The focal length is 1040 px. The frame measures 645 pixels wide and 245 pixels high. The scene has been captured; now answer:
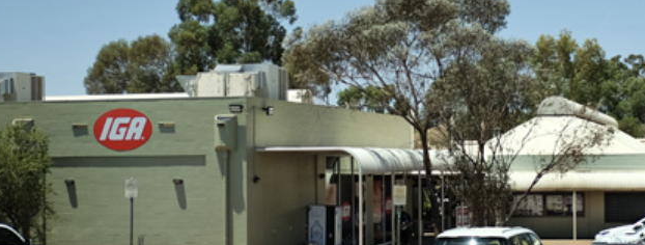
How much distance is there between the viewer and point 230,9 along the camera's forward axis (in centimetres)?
6619

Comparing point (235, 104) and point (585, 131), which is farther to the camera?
point (585, 131)

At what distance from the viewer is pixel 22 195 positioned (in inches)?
981

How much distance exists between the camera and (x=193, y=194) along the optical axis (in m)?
24.5

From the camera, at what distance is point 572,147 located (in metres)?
28.3

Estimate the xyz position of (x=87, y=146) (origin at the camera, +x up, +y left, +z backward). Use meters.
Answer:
(-0.59, 5.58, -25.40)

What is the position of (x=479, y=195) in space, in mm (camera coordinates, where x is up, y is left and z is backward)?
(-1878, -4040, -26567)

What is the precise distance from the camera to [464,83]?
26838 millimetres

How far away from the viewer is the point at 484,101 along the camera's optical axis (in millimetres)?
26528

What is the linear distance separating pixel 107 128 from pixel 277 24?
42.9m

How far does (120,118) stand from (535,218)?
19926 mm

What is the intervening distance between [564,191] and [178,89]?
36.5 metres

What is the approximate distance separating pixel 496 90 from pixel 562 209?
14542mm

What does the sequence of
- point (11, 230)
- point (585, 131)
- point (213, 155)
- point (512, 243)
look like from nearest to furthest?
point (512, 243)
point (11, 230)
point (213, 155)
point (585, 131)

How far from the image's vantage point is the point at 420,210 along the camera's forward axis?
30461 mm

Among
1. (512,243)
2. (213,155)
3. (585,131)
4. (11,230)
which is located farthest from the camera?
(585,131)

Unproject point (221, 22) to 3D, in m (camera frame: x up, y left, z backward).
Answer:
(6.26, 6.29, -66.40)

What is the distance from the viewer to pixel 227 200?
24248 millimetres

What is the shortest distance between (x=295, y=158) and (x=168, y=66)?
47983 mm

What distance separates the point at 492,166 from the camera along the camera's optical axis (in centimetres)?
2754

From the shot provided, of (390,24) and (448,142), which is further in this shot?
(390,24)

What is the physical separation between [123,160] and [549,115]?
21.8m

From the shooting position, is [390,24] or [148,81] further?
[148,81]
